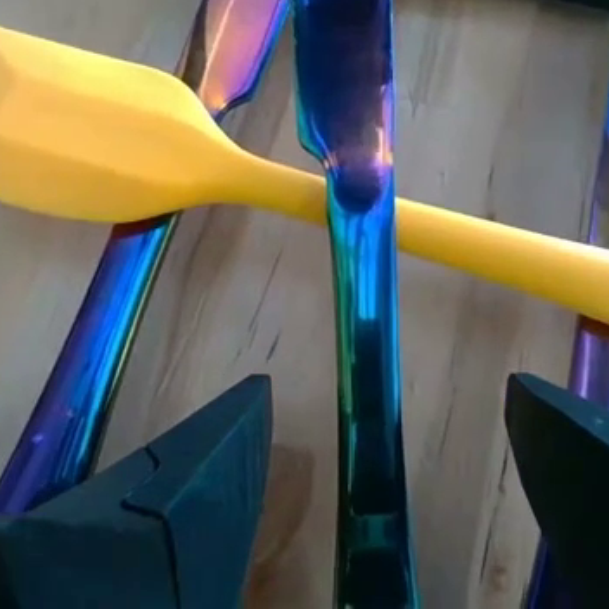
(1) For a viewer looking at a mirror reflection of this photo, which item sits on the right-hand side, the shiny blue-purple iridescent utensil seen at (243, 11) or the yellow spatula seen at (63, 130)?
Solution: The yellow spatula
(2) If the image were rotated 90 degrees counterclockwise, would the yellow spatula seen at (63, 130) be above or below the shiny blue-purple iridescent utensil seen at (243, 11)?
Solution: Below
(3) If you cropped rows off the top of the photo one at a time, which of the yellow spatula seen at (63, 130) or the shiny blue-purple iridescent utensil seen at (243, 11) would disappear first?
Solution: The shiny blue-purple iridescent utensil
